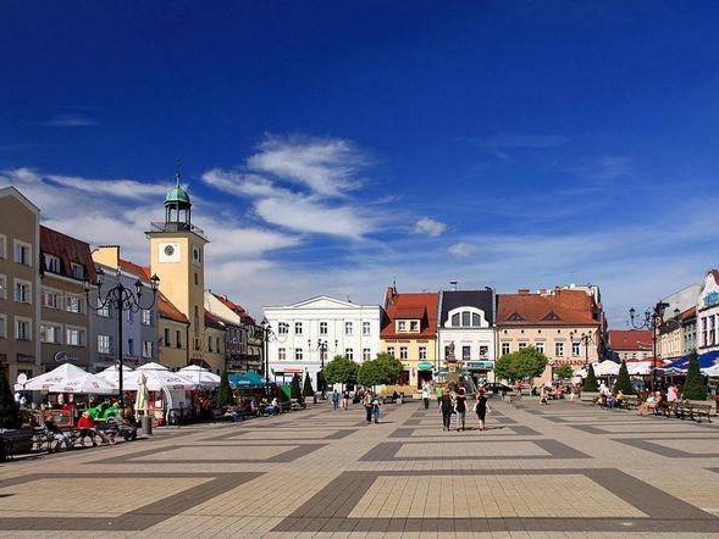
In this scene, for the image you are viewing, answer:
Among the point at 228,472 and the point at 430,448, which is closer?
the point at 228,472

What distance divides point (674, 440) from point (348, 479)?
10.9 metres

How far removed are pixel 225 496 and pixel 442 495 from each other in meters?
3.50

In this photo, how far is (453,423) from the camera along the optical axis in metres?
31.4

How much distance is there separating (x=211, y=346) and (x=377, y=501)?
66.6 metres

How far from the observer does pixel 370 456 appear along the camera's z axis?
63.1 ft

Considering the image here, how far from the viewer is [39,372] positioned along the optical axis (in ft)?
153

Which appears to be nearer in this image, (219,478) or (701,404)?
(219,478)

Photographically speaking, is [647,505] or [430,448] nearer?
[647,505]

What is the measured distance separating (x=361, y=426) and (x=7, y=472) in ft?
52.1

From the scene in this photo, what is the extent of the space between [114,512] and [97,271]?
45135 millimetres

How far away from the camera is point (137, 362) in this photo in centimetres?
5840

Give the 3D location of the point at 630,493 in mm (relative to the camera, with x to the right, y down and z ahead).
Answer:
(4177, 3453, 12627)

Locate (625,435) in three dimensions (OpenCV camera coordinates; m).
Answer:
(7.69, 4.82, 23.68)

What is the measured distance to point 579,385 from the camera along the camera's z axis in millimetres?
66033

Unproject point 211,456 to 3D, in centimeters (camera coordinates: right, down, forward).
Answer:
(-362, 459, 2011)

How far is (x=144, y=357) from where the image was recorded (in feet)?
199

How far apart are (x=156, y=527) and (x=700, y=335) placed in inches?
2437

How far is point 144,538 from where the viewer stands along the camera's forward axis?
10.1 m

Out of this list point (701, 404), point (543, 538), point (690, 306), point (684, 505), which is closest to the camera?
point (543, 538)

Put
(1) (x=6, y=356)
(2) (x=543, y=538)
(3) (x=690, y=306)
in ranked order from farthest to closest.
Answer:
(3) (x=690, y=306)
(1) (x=6, y=356)
(2) (x=543, y=538)

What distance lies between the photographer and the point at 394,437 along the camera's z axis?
1001 inches

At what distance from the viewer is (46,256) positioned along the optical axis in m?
49.4
